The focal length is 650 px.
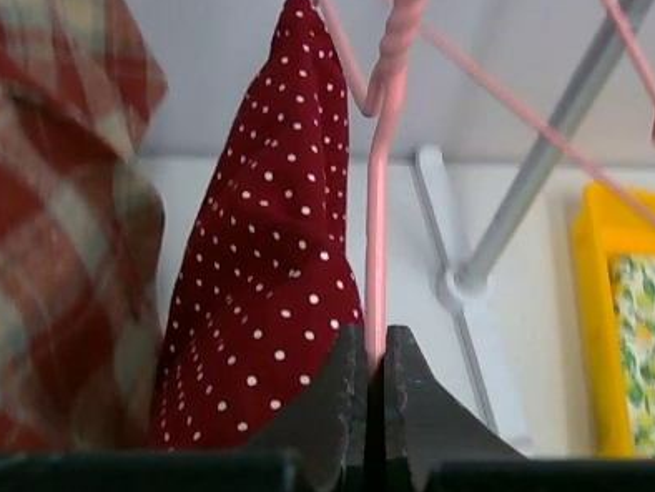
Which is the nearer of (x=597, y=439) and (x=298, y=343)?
(x=298, y=343)

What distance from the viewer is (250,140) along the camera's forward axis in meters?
0.292

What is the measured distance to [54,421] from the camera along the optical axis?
0.930 feet

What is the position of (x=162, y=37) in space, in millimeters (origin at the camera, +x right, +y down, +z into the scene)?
(-147, -187, 595)

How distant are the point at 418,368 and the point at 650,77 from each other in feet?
2.331

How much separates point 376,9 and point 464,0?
0.083 meters

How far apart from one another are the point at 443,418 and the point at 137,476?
0.202 feet

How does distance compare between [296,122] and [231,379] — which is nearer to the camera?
[231,379]

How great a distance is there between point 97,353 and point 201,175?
0.423 metres

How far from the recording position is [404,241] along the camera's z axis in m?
0.714

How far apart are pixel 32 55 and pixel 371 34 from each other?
353 millimetres

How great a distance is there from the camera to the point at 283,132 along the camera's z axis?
0.286 metres

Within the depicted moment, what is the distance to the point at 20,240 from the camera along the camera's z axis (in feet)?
0.942

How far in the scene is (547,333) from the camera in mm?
673

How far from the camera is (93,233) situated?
1.107ft

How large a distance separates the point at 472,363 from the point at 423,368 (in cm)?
54.6

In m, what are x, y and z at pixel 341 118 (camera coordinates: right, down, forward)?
(0.007, -0.064, 0.325)

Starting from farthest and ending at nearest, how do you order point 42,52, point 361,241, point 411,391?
point 361,241 > point 42,52 > point 411,391

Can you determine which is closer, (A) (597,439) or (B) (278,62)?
(B) (278,62)

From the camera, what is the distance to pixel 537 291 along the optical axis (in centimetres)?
70.2

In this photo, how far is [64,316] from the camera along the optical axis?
298mm

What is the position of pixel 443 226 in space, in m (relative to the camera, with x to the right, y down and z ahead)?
(0.128, -0.022, 0.711)

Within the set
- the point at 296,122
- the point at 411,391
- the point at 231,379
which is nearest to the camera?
the point at 411,391
